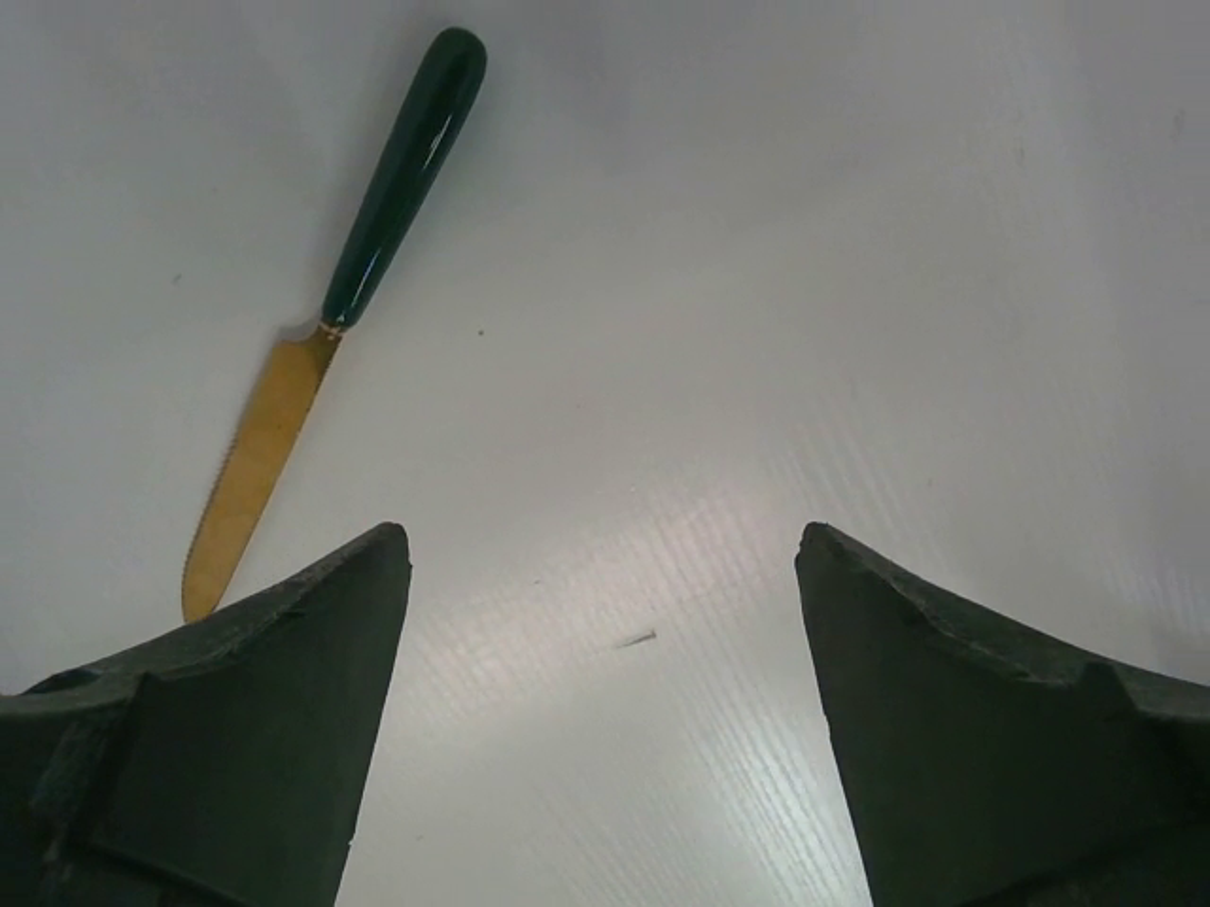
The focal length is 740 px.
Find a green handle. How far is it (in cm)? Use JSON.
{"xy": [447, 80], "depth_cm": 18.4}
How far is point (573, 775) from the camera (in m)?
0.27
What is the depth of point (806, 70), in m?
0.20
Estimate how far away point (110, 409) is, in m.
0.21
